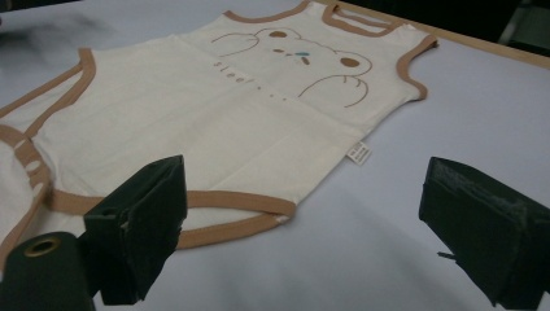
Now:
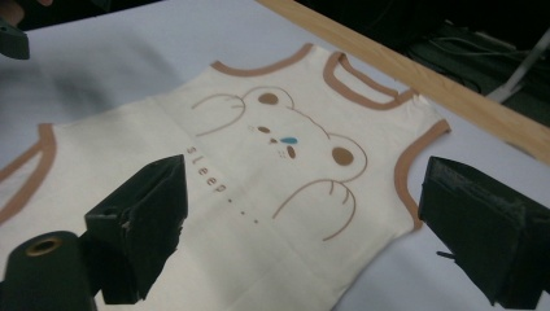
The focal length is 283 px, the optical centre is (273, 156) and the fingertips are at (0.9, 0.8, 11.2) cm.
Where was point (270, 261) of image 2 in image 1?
[301, 119]
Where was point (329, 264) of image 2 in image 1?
[353, 119]
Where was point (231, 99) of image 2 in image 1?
[245, 35]
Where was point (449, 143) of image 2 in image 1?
[438, 53]
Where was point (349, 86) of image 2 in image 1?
[347, 23]
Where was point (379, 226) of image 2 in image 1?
[390, 96]
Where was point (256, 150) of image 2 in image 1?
[274, 61]
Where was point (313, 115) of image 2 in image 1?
[319, 42]
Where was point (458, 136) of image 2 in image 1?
[445, 49]
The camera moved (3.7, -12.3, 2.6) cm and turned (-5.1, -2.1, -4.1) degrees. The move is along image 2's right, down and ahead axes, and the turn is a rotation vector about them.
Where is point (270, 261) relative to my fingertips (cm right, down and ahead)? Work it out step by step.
Match in image 1: (301, 119)
Lens distortion: small
With the camera's turn undone = (301, 119) rotated by (5.1, 2.1, 4.1) degrees = (316, 95)
Disparity in y = 95 − 261 = -166 px
Pixels from centre = 95 − 156 = -61 px
Depth = (focal length × move down − pixels from centre × move ahead) / disparity = (283 × (-12.3) − (-61) × 2.6) / (-166) = (-3480.9 − (-158.6)) / (-166) = -3322.3 / (-166) = 20.0 cm
Right of the camera = (x − centre x) × depth / focal length = (270 − 273) × 20.0 / 283 = -0.2 cm
Down from the camera = (y − centre y) × depth / focal length = (261 − 156) × 20.0 / 283 = 7.4 cm
Offset = (right, down, depth) − fingertips = (-0.2, 7.4, 20.0) − (0.9, 0.8, 11.2) = (-1.1, 6.6, 8.8) cm
Between the fingers? no
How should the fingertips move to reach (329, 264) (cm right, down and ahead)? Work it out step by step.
Match in image 1: (353, 119)
Lens distortion: small
With the camera's turn undone = (353, 119) rotated by (5.1, 2.1, 4.1) degrees = (369, 99)
Disparity in y = 99 − 264 = -165 px
Pixels from centre = 99 − 156 = -57 px
Depth = (focal length × move down − pixels from centre × move ahead) / disparity = (283 × (-12.3) − (-57) × 2.6) / (-165) = (-3480.9 − (-148.2)) / (-165) = -3332.7 / (-165) = 20.2 cm
Right of the camera = (x − centre x) × depth / focal length = (329 − 273) × 20.2 / 283 = 4.0 cm
Down from the camera = (y − centre y) × depth / focal length = (264 − 156) × 20.2 / 283 = 7.7 cm
Offset = (right, down, depth) − fingertips = (4.0, 7.7, 20.2) − (0.9, 0.8, 11.2) = (3.1, 6.9, 9.0) cm
Between the fingers? no
